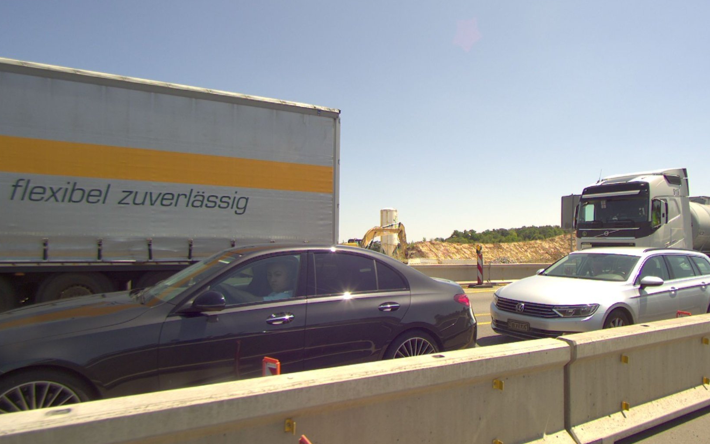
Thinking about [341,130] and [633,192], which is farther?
[633,192]

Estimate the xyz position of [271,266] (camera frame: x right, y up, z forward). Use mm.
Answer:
(-762, -396, 3971)

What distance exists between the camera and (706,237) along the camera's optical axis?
49.9 ft

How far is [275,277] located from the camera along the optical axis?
3.97 meters

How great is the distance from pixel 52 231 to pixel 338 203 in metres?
4.71

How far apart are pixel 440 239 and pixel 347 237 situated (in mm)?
69569

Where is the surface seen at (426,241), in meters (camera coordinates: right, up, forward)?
(12.47, -3.22, 73.74)

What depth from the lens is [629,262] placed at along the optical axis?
21.9ft

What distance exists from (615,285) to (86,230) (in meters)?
7.99

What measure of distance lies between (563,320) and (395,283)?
2592mm

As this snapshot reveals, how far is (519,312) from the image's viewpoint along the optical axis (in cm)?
574

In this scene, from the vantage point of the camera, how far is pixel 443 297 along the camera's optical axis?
13.8ft

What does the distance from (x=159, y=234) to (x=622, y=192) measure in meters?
13.1

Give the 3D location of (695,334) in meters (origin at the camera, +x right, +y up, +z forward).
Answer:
(3.27, -1.04, 3.96)

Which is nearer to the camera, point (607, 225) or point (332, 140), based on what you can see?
point (332, 140)

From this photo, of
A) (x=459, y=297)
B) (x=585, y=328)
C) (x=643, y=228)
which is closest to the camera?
(x=459, y=297)

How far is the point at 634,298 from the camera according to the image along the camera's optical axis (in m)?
5.68

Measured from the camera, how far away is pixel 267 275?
3.94 metres

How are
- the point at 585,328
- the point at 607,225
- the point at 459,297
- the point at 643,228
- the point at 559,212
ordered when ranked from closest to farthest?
the point at 459,297, the point at 585,328, the point at 643,228, the point at 607,225, the point at 559,212

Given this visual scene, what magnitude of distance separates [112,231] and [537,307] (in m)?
6.57

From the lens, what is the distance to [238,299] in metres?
3.79

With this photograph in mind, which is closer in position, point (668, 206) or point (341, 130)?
point (341, 130)

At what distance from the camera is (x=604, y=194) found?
13564 millimetres
